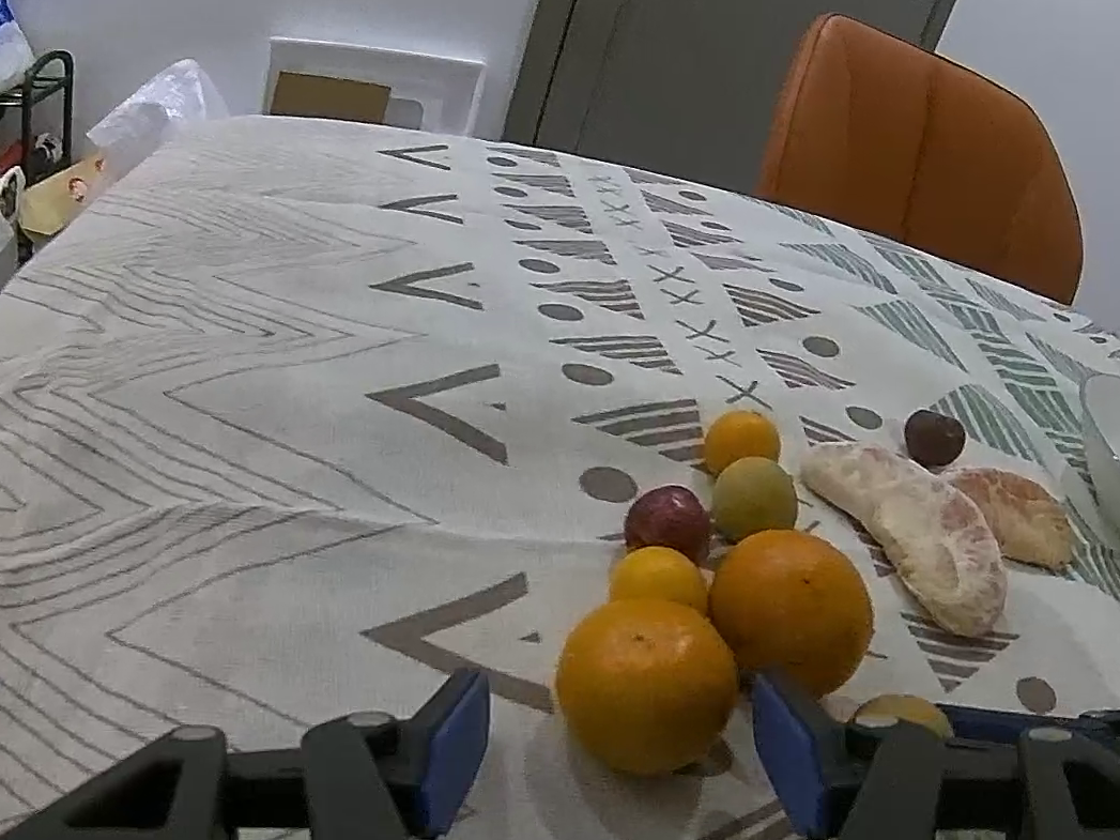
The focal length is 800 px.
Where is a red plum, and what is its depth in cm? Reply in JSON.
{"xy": [668, 521], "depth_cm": 21.3}
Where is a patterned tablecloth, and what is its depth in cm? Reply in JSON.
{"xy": [229, 425], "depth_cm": 20.9}
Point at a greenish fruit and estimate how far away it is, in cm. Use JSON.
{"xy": [755, 498], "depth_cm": 23.4}
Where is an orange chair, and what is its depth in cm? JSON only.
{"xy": [924, 147], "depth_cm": 80.6}
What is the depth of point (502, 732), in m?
0.169
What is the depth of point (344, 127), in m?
0.435
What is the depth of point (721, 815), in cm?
16.8
